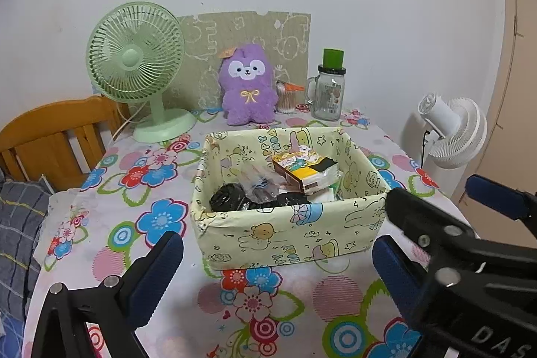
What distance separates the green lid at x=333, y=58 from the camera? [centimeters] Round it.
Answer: 50 centimeters
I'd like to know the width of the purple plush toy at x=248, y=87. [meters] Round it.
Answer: 0.13 meters
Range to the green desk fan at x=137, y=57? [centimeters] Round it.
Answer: 33 centimeters
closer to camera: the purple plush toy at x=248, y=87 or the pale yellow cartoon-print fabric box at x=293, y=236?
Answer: The pale yellow cartoon-print fabric box
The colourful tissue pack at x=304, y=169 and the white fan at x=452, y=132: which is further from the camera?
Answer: The white fan
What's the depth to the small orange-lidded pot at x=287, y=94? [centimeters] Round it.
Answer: 58 centimeters
